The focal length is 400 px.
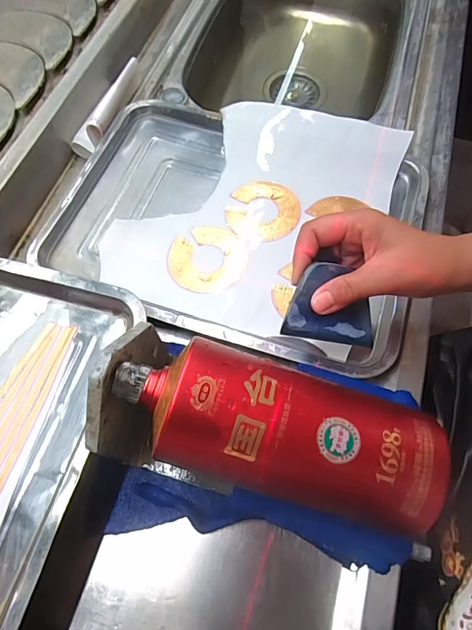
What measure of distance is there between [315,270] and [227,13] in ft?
2.405

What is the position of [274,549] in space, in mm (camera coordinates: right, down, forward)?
(30, 187, 321)

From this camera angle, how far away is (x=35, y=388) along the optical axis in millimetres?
331

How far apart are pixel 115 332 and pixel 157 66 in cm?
43.6

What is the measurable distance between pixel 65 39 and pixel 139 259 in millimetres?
363

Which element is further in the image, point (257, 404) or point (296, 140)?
point (296, 140)

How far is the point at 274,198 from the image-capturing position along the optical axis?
466 millimetres

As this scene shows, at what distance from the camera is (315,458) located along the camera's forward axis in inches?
9.30

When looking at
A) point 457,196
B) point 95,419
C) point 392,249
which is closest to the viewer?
point 95,419

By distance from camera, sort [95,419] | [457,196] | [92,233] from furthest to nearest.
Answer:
[457,196], [92,233], [95,419]

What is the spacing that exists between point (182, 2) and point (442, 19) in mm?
442

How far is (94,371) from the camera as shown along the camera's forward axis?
0.251 metres

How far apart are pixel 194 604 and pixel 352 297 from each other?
26.2 cm

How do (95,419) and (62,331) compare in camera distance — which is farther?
(62,331)

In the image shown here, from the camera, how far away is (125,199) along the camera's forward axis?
0.474 m

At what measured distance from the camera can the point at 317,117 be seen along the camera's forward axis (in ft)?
1.613

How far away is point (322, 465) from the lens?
237mm

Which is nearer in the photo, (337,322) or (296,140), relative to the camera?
(337,322)

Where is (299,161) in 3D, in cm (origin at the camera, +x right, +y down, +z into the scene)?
(7.8, -18.9, 49.7)

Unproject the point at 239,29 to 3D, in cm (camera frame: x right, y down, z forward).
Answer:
(0.7, -58.9, 83.4)

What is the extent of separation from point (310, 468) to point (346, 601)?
14.5 centimetres

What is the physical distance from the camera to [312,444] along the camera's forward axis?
0.236m

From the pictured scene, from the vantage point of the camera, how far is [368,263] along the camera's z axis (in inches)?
11.55
